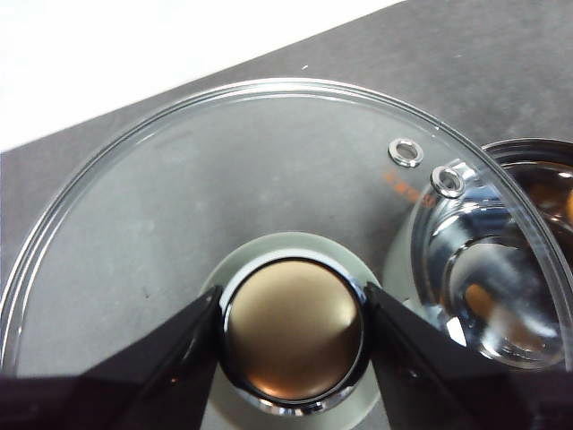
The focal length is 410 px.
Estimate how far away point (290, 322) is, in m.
0.105
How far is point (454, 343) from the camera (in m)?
0.090
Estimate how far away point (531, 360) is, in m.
0.338
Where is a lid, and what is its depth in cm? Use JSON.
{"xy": [245, 161], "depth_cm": 55.4}
